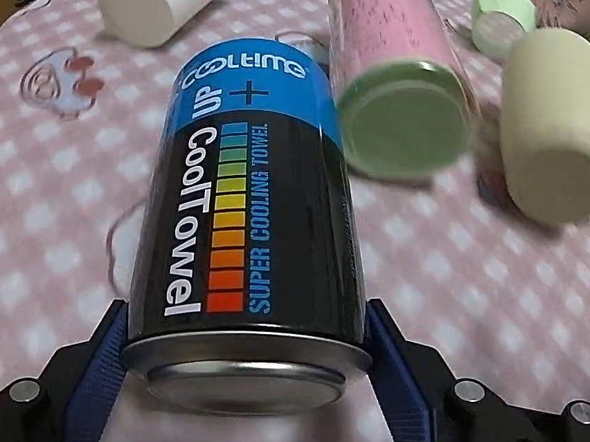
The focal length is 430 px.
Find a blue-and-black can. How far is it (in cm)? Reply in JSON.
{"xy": [246, 209], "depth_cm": 9.8}
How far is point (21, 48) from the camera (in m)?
0.236
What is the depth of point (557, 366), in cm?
14.0
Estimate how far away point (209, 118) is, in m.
0.120
